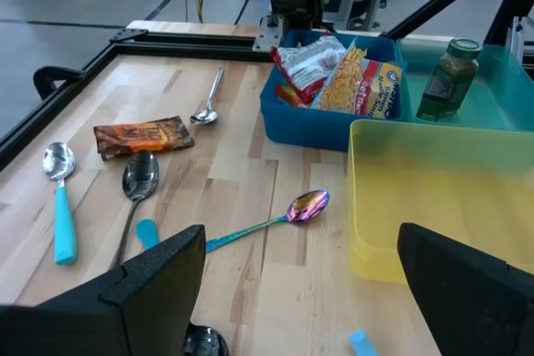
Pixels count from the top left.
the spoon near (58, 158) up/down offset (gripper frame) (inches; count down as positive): +2
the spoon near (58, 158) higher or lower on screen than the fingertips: higher
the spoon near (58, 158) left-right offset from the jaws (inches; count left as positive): +11
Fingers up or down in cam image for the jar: up
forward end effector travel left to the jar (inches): 15
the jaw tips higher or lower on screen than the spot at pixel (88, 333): higher
